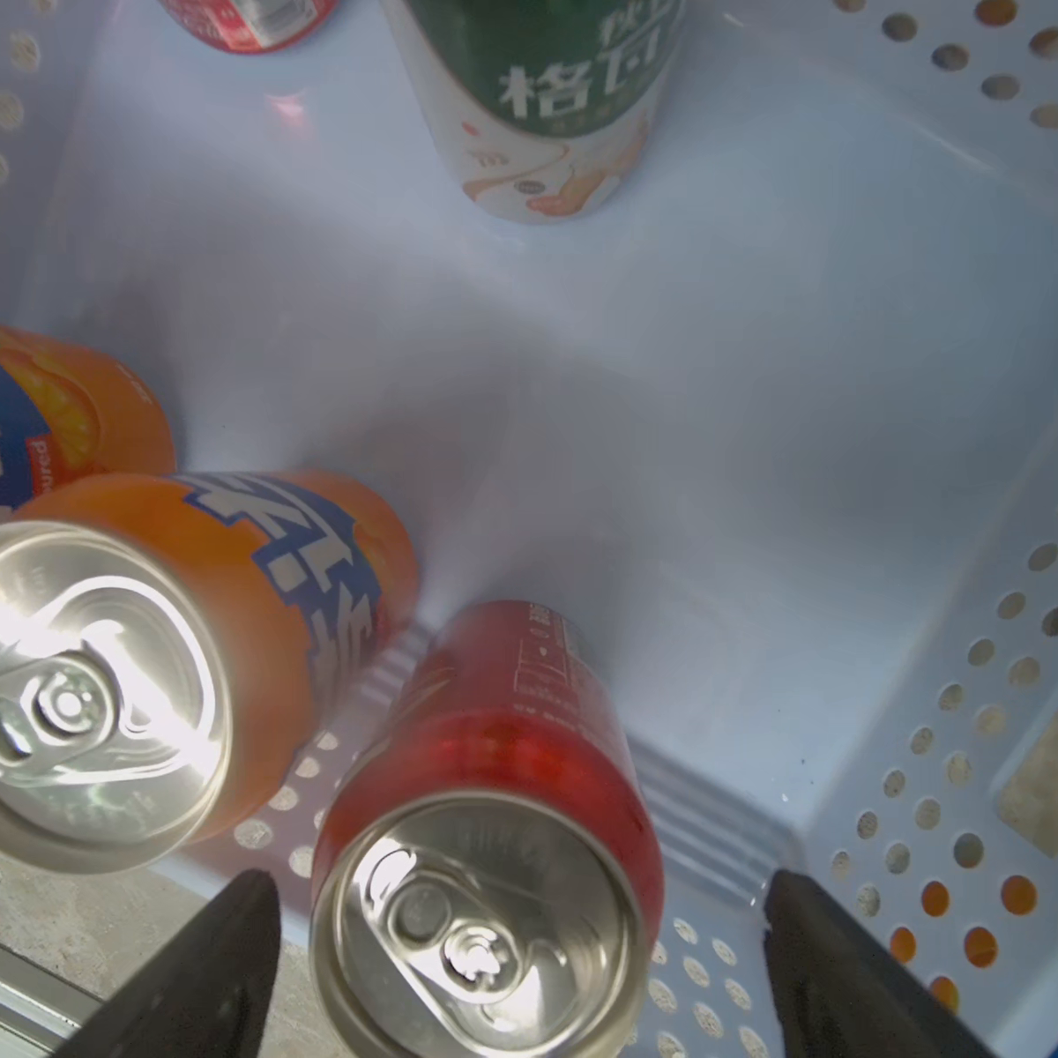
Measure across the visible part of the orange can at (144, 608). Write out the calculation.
Physical span ≈ 6.0 cm
Endpoints: (91, 477), (233, 825)
Span in the image = √((233 - 91)² + (825 - 477)²) = 376 px
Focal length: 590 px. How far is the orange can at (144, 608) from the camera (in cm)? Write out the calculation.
Distance from the camera = focal length × physical span / span in the image = 590 × 6.0 / 376 = 9.4 cm
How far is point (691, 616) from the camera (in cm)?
20.1
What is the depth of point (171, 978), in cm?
6.9
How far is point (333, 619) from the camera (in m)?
0.12
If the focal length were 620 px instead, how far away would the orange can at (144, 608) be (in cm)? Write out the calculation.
Distance from the camera = focal length × physical span / span in the image = 620 × 6.0 / 376 = 9.9 cm
